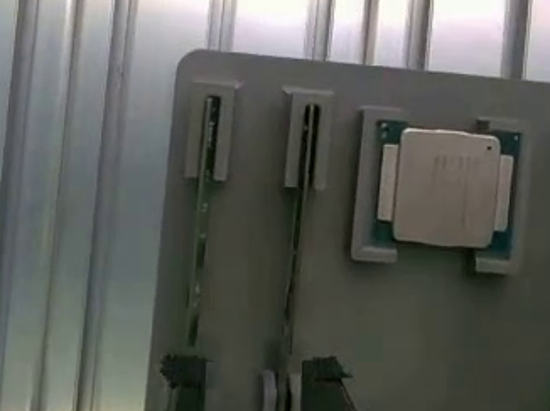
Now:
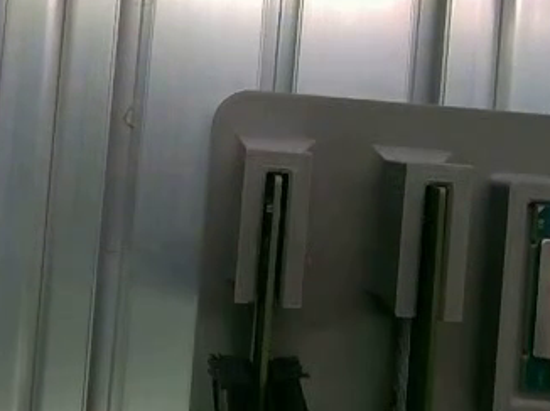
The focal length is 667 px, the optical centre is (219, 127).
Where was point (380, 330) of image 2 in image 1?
[284, 207]
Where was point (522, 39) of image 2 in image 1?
[382, 18]
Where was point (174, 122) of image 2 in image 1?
[151, 71]
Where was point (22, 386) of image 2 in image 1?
[48, 247]
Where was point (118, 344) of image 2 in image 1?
[113, 219]
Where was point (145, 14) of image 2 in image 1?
[132, 1]
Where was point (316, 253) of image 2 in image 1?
[242, 157]
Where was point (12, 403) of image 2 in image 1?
[41, 258]
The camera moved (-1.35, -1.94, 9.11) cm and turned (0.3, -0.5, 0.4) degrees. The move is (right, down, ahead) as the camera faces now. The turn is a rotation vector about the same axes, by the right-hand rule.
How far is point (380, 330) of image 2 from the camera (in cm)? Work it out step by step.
In image 1: (284, 207)
Lens distortion: small
With the camera's turn undone = (284, 207) rotated by (-0.3, 0.5, -0.4) degrees = (290, 210)
Parallax in y = 210 - 330 = -120 px
Pixels from centre = 210 - 127 = 83 px
Depth = (focal length * move down - pixels from centre * move ahead) / parallax = (667 * (-1.94) - 83 * 9.11) / (-120) = (-1293.98 - 756.13) / (-120) = -2050.11 / (-120) = 17.1 cm
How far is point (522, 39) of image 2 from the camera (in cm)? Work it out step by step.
In image 1: (382, 18)
Lens distortion: small
With the camera's turn undone = (382, 18) rotated by (-0.3, 0.5, -0.4) degrees = (387, 20)
Parallax in x = 387 - 522 = -135 px
Pixels from centre = 387 - 219 = 168 px
Depth = (focal length * move right - pixels from centre * move ahead) / parallax = (667 * (-1.35) - 168 * 9.11) / (-135) = (-900.45 - 1530.48) / (-135) = -2430.93 / (-135) = 18.0 cm
